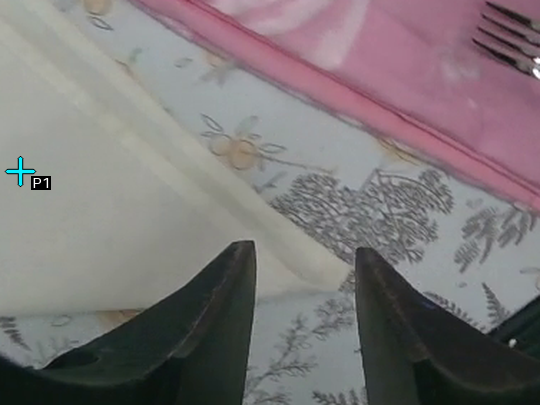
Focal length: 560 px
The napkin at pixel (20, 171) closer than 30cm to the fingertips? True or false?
True
